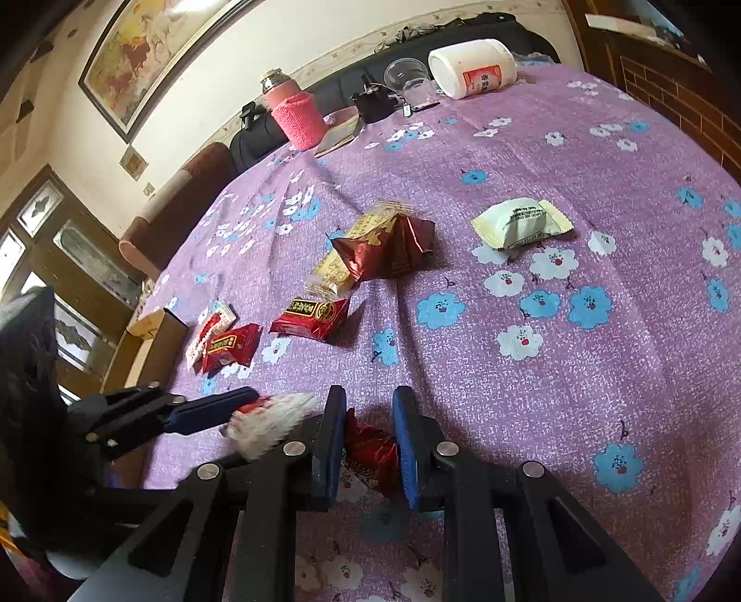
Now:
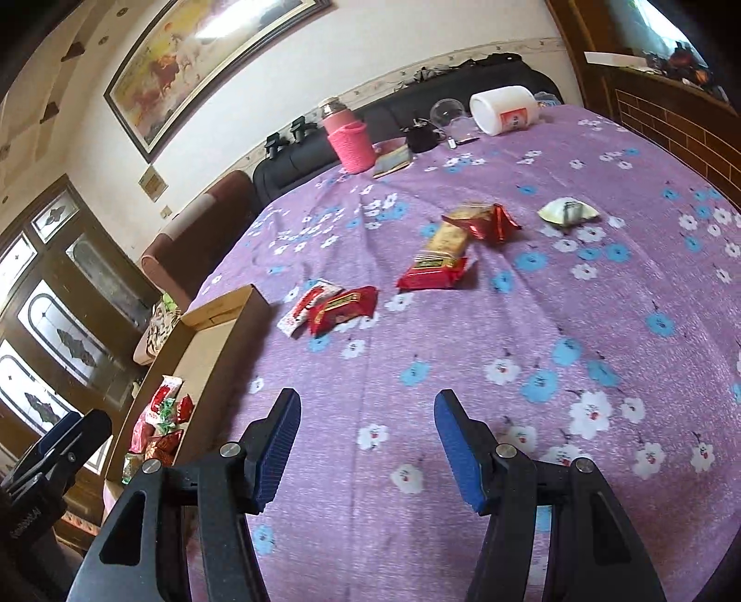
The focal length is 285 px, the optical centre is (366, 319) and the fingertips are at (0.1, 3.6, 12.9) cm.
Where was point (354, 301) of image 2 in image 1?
[228, 348]
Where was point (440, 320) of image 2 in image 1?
[302, 390]
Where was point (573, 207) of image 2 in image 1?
[527, 216]
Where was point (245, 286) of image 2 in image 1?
[161, 308]
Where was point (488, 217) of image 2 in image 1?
[379, 240]
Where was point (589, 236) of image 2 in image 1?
[550, 267]
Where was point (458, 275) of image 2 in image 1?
[329, 327]
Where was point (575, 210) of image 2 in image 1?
[530, 222]
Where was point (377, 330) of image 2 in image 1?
[248, 385]
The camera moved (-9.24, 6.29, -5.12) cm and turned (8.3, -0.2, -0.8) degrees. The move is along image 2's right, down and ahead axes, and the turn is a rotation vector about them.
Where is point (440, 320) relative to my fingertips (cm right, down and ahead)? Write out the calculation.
Match in image 1: (302, 390)
Lens distortion: small
With the camera's turn undone = (302, 390) rotated by (-8.3, 0.2, 0.8) degrees = (299, 435)
Shift in x = 299 - 440 = -141 px
Pixels from centre = 299 - 366 = -67 px
Depth = (focal length * move right - pixels from centre * move ahead) / shift = (285 * (-9.24) - (-67) * (-5.12)) / (-141) = (-2633.4 - 343.04) / (-141) = -2976.44 / (-141) = 21.1 cm
Right of the camera = (x - centre x) * depth / focal length = (440 - 366) * 21.1 / 285 = 5.5 cm
Down from the camera = (y - centre y) * depth / focal length = (320 - 319) * 21.1 / 285 = 0.1 cm
Offset = (right, down, depth) - fingertips = (5.5, 0.1, 21.1) - (0.1, 3.6, 12.9) = (5.4, -3.5, 8.2) cm
Between the fingers? no
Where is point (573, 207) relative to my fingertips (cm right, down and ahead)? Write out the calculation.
Match in image 1: (527, 216)
Lens distortion: too large to triangulate
Estimated depth ~ 18.5 cm
Right of the camera ~ 18.0 cm
Down from the camera ~ -9.8 cm
Offset = (right, down, depth) - fingertips = (18.0, -9.8, 18.5) - (0.1, 3.6, 12.9) = (17.9, -13.4, 5.6) cm
Between the fingers? no
